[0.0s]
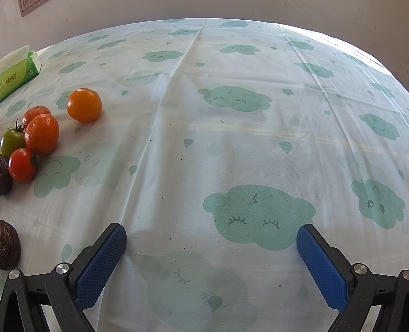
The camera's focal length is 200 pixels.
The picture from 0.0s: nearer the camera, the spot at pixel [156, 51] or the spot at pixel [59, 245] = spot at pixel [59, 245]
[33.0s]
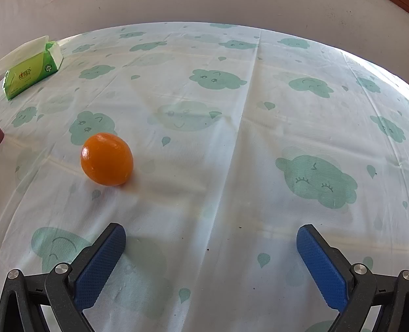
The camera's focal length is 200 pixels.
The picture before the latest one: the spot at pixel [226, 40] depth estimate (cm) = 30.6
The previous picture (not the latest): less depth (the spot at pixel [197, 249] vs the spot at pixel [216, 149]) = spot at pixel [197, 249]
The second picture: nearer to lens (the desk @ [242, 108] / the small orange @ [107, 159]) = small orange
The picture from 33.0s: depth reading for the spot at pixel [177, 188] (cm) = 13.2
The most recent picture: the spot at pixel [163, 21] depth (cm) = 58.3
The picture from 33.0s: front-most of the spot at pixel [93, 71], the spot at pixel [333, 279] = spot at pixel [333, 279]
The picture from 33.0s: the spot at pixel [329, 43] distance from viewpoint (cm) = 47.1
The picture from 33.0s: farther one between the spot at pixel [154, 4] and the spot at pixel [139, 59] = spot at pixel [154, 4]
